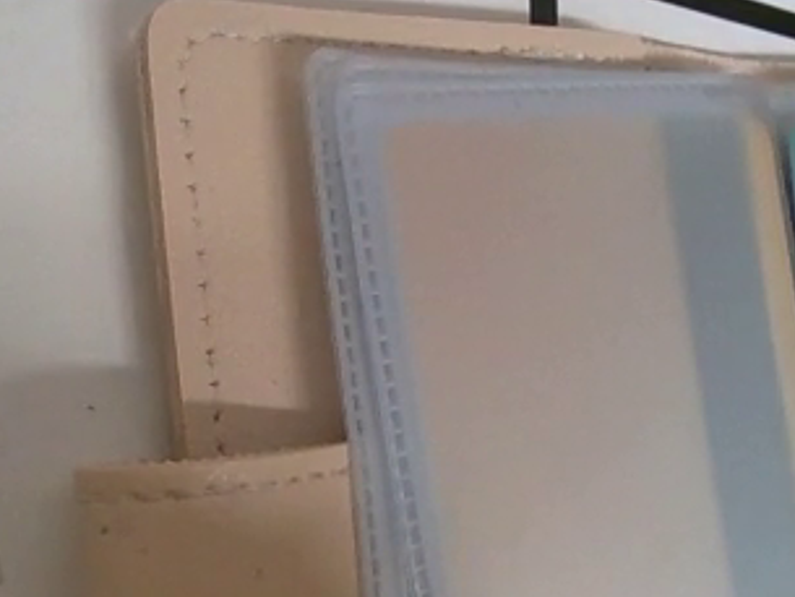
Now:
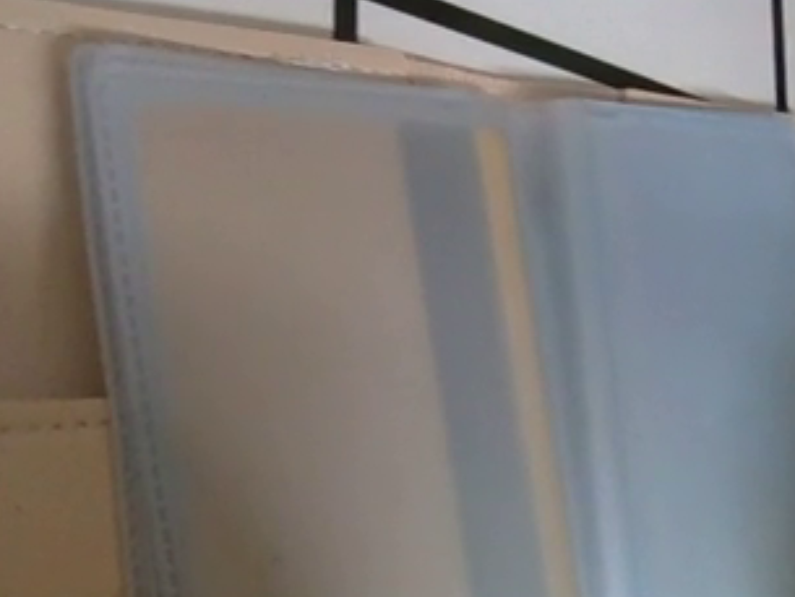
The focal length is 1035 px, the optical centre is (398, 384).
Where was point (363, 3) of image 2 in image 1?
out of view
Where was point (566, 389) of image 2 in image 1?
out of view
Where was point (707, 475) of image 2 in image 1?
out of view
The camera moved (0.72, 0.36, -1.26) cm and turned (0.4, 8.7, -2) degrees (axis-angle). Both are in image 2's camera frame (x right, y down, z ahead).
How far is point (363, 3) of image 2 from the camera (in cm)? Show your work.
Same point in image 1: out of view, so can't triangulate
Depth by eye: about 13.7 cm
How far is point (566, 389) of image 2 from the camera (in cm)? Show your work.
Same point in image 1: out of view, so can't triangulate
Depth by eye: about 13.9 cm
